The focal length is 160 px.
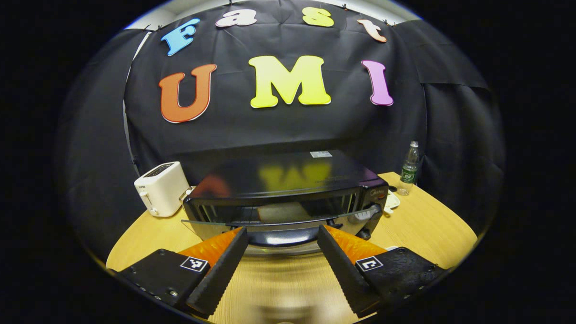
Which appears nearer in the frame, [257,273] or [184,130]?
[257,273]

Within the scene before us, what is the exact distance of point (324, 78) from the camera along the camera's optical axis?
53.7cm

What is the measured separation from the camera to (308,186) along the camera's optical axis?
197 mm

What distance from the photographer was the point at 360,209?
19.9cm

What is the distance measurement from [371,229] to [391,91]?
2.402ft

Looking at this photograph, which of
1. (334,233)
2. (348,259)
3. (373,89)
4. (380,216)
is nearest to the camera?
(348,259)

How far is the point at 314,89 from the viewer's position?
1.783 ft

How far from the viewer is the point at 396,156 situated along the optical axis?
0.667m

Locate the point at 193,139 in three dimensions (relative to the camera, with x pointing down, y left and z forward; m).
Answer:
(-0.101, 0.373, 0.511)

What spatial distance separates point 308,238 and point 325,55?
0.749 metres

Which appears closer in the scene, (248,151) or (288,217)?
(288,217)

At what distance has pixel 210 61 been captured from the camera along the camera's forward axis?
1.476ft

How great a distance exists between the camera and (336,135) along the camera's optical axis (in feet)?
1.926

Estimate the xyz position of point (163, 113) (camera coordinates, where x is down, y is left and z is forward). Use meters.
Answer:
(-0.242, 0.534, 0.459)

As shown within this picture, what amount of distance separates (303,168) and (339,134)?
0.402 m

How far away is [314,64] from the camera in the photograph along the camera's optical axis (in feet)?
1.698

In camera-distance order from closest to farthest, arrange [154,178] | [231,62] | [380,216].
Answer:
[380,216]
[154,178]
[231,62]

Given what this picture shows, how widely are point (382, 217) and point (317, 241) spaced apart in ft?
0.977

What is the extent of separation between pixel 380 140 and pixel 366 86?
0.293m

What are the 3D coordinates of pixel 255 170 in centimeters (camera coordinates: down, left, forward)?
(1.8, 5.8, 26.4)

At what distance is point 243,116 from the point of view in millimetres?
528

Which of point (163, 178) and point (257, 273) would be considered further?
point (163, 178)

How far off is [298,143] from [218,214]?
1.365 ft
